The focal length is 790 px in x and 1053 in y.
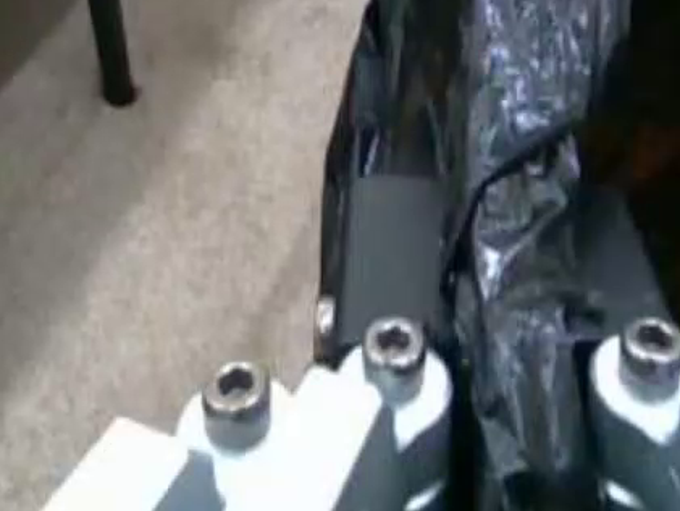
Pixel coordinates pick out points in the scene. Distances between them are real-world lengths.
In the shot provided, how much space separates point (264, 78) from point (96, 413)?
283 mm

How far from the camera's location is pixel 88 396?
527mm

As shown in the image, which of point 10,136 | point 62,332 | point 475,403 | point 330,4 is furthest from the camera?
point 330,4

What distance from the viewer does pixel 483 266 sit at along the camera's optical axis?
95 mm

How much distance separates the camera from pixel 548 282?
9.4 cm

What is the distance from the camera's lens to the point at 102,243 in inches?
23.60

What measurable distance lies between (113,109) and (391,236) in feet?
2.010

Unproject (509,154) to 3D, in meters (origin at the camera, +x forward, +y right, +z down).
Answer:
(0.098, 0.022, -0.010)

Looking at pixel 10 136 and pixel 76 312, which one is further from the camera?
pixel 10 136

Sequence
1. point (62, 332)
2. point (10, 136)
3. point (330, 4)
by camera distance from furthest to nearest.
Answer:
point (330, 4) → point (10, 136) → point (62, 332)

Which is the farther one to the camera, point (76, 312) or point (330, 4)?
point (330, 4)

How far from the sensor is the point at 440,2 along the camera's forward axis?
116 millimetres

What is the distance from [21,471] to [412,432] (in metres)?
0.461

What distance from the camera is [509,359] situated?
0.297 feet

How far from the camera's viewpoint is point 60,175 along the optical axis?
2.086 feet

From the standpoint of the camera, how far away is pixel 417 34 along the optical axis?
12.7 centimetres

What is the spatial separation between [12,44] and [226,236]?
274mm

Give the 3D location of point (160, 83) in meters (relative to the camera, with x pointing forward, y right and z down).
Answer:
(0.702, -0.157, -0.115)

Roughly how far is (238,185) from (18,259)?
0.164 meters

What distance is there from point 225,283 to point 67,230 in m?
0.126

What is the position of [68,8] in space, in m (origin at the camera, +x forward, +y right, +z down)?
(0.756, -0.256, -0.177)

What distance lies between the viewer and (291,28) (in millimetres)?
748
